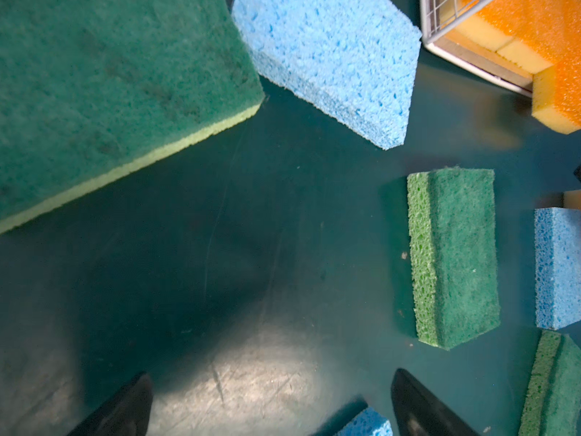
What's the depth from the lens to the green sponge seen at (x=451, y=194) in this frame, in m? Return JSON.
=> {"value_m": 0.161}
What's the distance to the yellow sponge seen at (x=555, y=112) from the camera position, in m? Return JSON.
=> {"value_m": 0.204}
